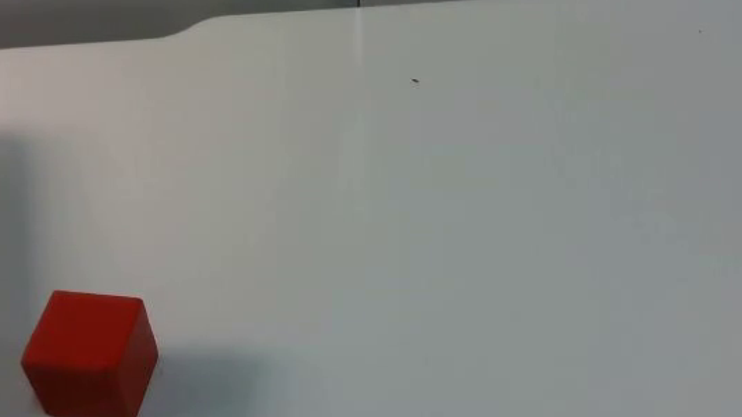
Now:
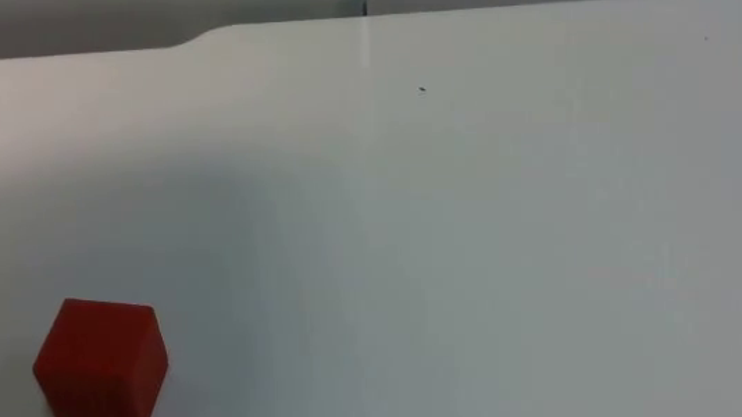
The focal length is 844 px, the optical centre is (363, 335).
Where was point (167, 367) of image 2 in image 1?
[156, 360]
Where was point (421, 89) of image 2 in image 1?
[414, 80]
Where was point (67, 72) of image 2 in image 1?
[59, 63]
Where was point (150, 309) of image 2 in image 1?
[140, 301]
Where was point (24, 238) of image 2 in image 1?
[14, 229]
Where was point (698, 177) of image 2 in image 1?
[691, 171]
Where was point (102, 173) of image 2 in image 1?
[93, 164]
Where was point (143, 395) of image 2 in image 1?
[132, 388]
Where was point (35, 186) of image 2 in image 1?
[25, 178]
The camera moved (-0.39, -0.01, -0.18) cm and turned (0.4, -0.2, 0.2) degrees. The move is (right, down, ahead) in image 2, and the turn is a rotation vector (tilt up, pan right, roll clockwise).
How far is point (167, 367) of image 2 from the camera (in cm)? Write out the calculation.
In image 1: (156, 360)
Lens distortion: small
Without the rotation = (156, 360) rotated by (-0.4, 0.2, -0.2) degrees = (159, 367)
Shift in x = 159 - 167 = -8 px, too small to triangulate
Depth ≈ 48.5 cm
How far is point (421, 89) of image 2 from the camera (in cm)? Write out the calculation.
In image 1: (414, 80)
Lens distortion: small
Without the rotation = (414, 80) rotated by (-0.4, 0.2, -0.2) degrees = (416, 86)
Shift in x = 416 - 421 = -5 px, too small to triangulate
Depth ≈ 66.6 cm
